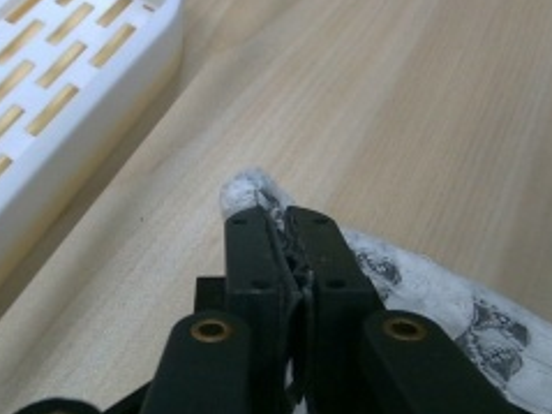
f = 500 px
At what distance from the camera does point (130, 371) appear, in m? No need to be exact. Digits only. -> 0.13
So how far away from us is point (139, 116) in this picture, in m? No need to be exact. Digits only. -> 0.16
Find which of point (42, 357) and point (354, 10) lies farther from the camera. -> point (354, 10)
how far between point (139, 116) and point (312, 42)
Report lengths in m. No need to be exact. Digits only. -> 0.07
